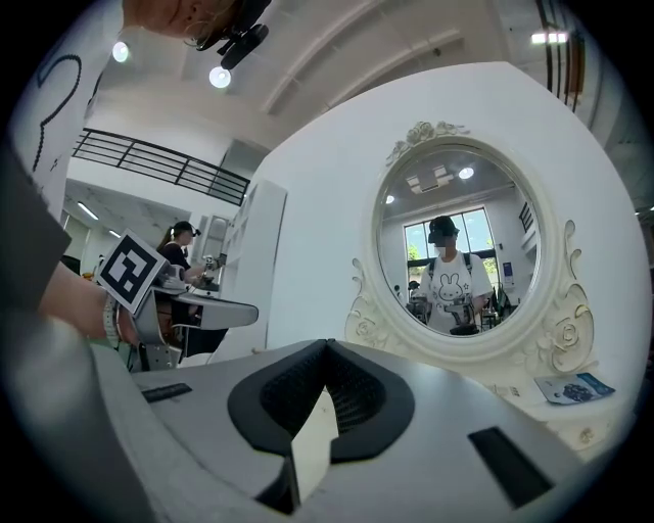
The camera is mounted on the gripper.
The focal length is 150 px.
Q1. The spot at (347, 122) is how far from the camera? [cm]
A1. 82.3

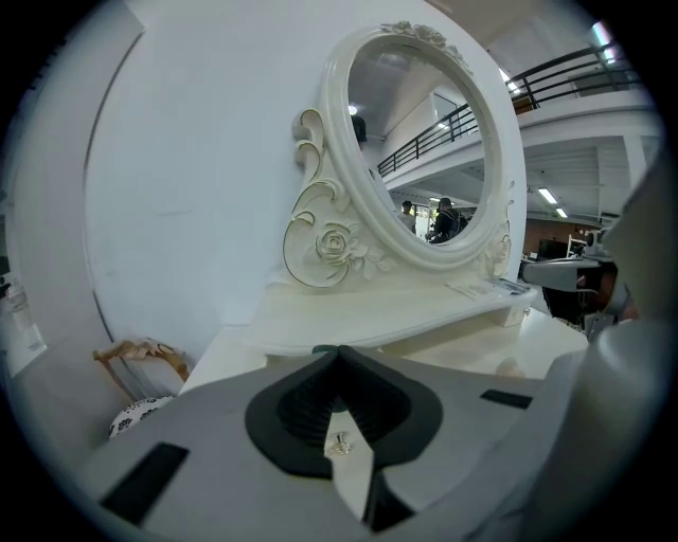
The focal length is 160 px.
Q2. The spot at (206, 377) is how far from the camera? [cm]
A2. 16.5

